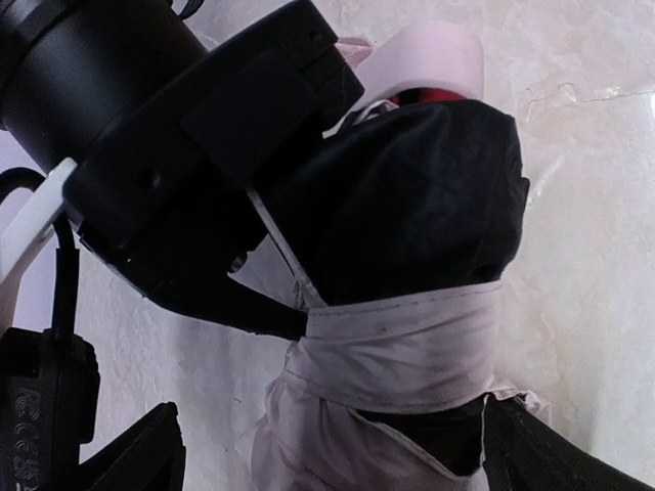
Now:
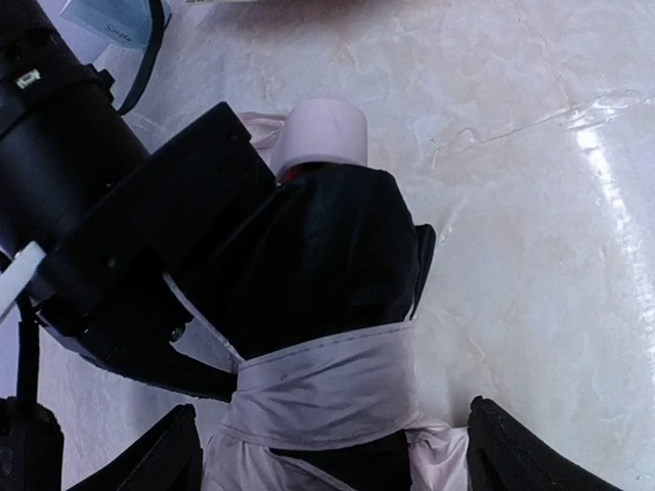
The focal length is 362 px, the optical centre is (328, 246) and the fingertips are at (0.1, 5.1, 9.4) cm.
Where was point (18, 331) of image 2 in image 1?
[56, 260]
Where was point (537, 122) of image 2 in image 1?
[643, 92]
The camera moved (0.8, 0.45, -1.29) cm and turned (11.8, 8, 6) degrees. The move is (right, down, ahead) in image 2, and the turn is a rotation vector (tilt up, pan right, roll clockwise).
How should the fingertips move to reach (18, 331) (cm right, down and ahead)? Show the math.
In image 1: (56, 260)
Lens distortion: too large to triangulate
Depth ≈ 7.5 cm
Right of the camera ≈ -8.9 cm
Down from the camera ≈ 2.5 cm
Offset = (right, down, depth) - fingertips = (-8.9, 2.5, 7.5) - (0.1, 5.1, 9.4) = (-9.0, -2.6, -1.9) cm
Between the fingers? no
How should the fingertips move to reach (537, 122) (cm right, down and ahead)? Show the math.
In image 1: (643, 92)
Lens distortion: too large to triangulate
Depth ≈ 11.8 cm
Right of the camera ≈ 8.1 cm
Down from the camera ≈ -4.8 cm
Offset = (right, down, depth) - fingertips = (8.1, -4.8, 11.8) - (0.1, 5.1, 9.4) = (8.0, -9.9, 2.4) cm
Between the fingers? no
